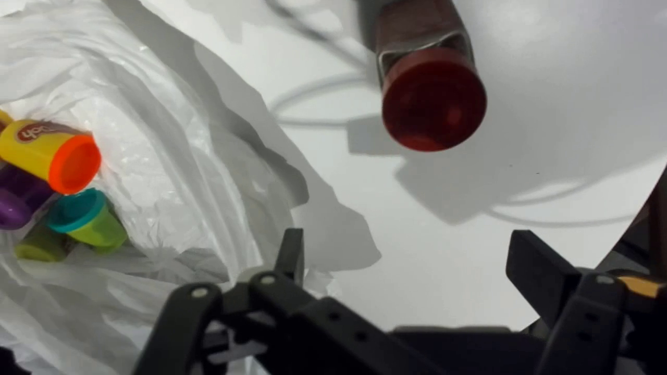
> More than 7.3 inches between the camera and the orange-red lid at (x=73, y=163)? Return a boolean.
True
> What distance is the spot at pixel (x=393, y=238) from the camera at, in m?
0.379 metres.
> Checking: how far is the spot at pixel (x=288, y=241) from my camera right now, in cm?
14.1 centimetres.
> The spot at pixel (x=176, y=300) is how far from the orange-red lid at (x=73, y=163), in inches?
10.6 inches.
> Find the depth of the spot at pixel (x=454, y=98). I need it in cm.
16.0 centimetres.
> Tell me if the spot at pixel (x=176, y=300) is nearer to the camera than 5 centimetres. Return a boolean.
False
